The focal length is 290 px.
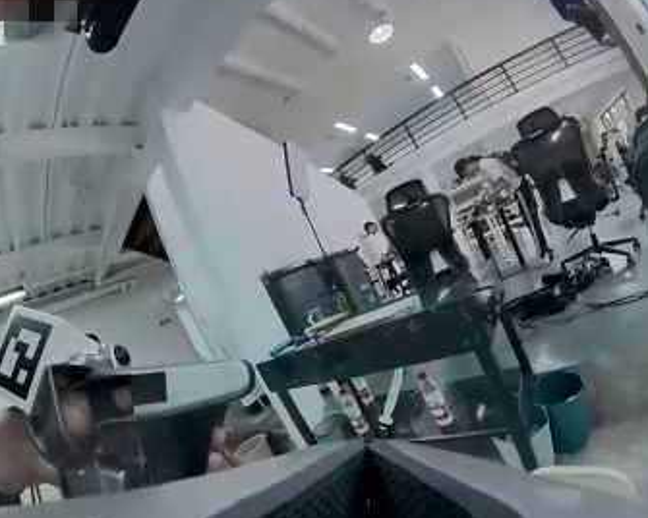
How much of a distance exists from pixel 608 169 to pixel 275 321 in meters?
2.62

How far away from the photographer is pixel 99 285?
13.253 feet

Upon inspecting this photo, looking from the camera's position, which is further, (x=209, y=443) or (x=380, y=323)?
(x=380, y=323)

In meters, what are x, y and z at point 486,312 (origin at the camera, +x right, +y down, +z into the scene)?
(0.431, 0.135, 0.688)

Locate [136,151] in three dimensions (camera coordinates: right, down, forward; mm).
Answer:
(-1523, -891, 2176)

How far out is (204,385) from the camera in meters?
0.18

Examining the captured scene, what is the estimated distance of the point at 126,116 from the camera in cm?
208.2

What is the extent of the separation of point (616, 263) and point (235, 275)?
106.83 inches

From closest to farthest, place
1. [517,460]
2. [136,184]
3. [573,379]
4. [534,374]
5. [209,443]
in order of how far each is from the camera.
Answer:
[209,443]
[517,460]
[573,379]
[534,374]
[136,184]

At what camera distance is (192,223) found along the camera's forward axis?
1858 millimetres

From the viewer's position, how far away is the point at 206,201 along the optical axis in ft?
6.26

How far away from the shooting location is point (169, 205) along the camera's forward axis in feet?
8.60

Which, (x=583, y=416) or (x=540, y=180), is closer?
(x=583, y=416)

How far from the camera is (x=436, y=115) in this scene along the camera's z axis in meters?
6.39

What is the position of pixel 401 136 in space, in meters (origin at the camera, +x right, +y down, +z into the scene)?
(1.833, -3.075, 6.858)

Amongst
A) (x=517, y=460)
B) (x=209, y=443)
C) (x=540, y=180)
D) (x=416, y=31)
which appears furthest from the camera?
(x=416, y=31)

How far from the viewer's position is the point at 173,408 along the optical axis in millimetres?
169

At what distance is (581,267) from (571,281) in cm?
13.2

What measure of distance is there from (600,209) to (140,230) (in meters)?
4.67

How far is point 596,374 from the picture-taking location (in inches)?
32.39

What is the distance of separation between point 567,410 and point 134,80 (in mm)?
3096

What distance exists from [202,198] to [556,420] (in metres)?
2.24

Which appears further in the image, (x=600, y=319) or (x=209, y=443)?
(x=600, y=319)
